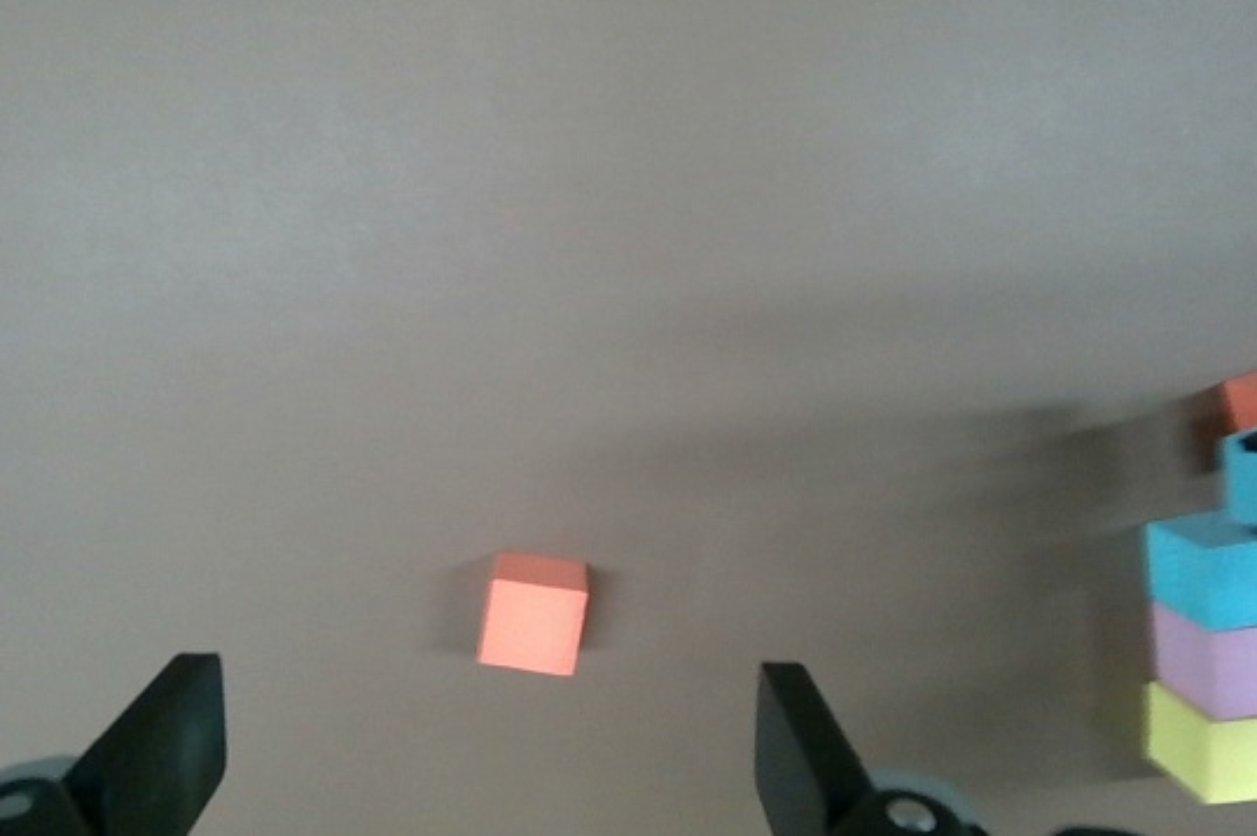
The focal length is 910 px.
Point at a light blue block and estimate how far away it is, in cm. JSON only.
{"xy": [1220, 573], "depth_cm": 59.2}
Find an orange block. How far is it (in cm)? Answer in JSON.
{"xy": [538, 591], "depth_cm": 59.5}
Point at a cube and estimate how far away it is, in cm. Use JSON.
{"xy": [1230, 673], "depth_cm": 60.2}
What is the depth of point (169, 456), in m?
0.641
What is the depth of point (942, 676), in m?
0.663
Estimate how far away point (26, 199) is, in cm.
61.6
